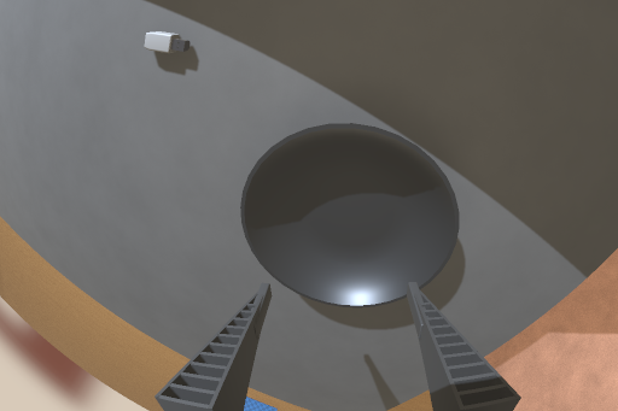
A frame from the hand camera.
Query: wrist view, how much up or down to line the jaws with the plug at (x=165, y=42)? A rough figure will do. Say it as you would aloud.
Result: Up by fifteen centimetres
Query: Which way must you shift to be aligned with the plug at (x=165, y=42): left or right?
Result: Left
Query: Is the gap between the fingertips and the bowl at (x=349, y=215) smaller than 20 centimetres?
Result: Yep
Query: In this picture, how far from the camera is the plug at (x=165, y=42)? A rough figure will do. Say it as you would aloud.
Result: Seventeen centimetres
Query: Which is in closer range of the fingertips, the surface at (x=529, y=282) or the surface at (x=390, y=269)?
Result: The surface at (x=390, y=269)
